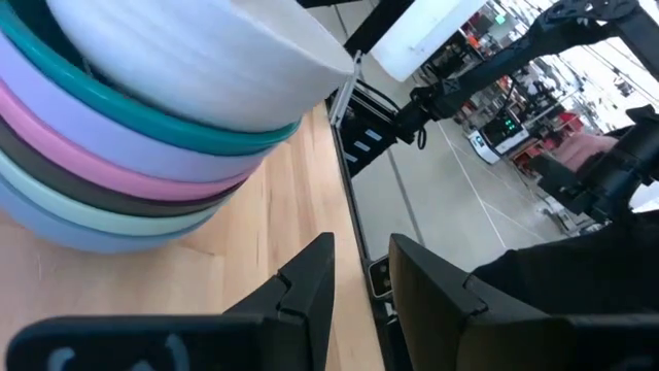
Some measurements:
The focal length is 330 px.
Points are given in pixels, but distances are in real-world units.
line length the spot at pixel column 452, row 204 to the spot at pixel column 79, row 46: 3465 millimetres
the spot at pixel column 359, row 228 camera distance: 474 millimetres
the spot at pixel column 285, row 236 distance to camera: 371 millimetres
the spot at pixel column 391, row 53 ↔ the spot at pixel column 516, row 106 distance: 2266 millimetres
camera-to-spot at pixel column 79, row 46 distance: 124 millimetres
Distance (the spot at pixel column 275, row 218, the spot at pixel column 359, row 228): 144 millimetres
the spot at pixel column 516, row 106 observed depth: 4829 millimetres
